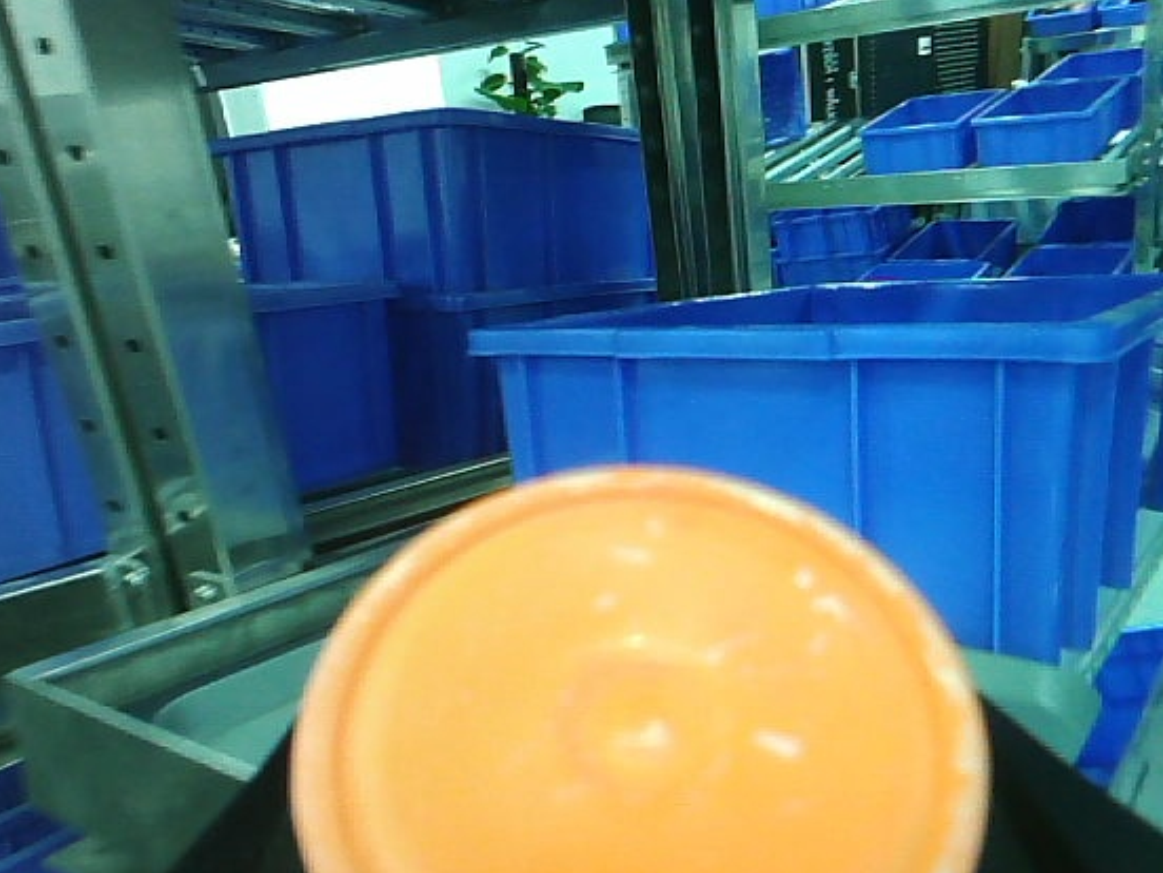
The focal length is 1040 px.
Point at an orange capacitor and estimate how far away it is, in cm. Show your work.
Location: (641, 736)
Endpoints: (296, 738), (987, 738)
Size in pixels = 987 − 296 = 691 px
Real size ≈ 5.6 cm
Depth = focal length × real size / size in pixels = 1040 × 5.6 / 691 = 8.4 cm
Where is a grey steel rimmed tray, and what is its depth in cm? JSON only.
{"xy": [142, 728], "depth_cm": 46.4}
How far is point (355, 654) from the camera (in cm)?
8.9
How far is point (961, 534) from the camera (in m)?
0.49
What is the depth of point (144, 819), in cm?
46.6
